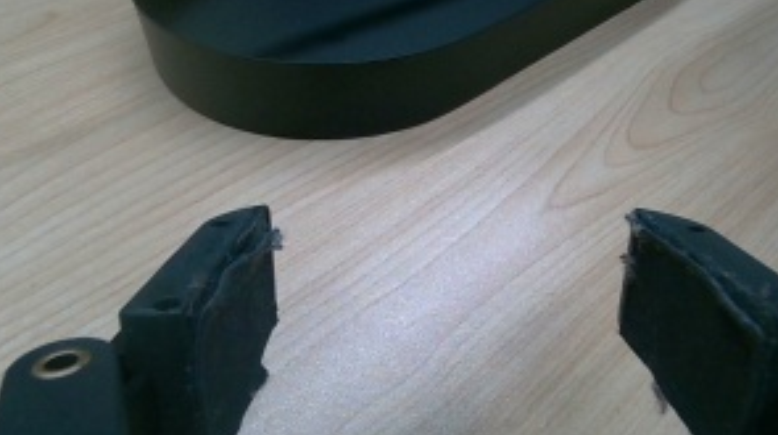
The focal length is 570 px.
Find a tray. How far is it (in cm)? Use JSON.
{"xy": [344, 11], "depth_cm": 25.6}
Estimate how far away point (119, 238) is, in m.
0.169
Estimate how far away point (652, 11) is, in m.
0.266
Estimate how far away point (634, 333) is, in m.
0.096
